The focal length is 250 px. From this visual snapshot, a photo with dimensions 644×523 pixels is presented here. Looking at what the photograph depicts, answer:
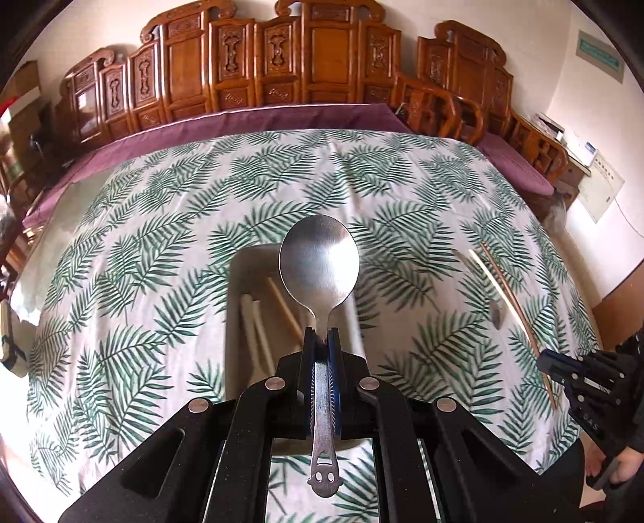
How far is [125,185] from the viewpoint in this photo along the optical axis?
1.398 ft

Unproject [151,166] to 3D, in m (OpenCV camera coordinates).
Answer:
(-0.420, -0.266, 0.465)

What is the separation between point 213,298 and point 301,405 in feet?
0.817

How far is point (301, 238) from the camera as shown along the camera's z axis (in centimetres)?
15.0

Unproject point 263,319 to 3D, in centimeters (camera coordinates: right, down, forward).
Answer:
(-6.5, 5.1, 27.0)

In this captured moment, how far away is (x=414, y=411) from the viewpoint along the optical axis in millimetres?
70

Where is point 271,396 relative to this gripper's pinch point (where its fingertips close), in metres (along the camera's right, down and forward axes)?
(-0.017, 0.006, -0.056)

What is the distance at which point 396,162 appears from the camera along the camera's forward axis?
486mm

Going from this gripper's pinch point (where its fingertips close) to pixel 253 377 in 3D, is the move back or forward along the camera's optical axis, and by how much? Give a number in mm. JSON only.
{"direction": "forward", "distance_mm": 101}

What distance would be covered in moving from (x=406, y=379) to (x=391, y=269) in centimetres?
14.6

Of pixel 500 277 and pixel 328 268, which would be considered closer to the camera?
pixel 328 268

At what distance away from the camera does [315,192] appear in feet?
1.331

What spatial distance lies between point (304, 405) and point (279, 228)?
0.308 meters

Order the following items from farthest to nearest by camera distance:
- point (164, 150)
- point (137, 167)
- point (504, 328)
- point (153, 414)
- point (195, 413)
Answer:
point (164, 150)
point (137, 167)
point (504, 328)
point (153, 414)
point (195, 413)

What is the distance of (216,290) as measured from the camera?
0.292 metres

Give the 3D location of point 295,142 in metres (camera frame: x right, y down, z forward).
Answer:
(-0.061, -0.304, 0.513)

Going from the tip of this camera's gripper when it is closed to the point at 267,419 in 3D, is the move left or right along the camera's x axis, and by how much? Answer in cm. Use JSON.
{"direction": "left", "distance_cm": 1.7}

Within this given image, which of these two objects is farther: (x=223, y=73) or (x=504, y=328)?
(x=223, y=73)

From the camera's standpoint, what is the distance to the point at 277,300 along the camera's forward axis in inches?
11.16

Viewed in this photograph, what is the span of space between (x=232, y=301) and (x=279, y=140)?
43.7cm

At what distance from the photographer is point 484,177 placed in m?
0.507

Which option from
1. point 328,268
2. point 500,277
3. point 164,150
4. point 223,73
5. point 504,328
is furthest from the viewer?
point 223,73

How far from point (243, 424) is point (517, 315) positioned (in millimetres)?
400

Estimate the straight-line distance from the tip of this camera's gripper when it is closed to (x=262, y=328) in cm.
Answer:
14.9

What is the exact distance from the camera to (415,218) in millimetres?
387

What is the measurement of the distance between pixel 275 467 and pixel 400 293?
0.251 meters

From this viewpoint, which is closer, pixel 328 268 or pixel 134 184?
pixel 328 268
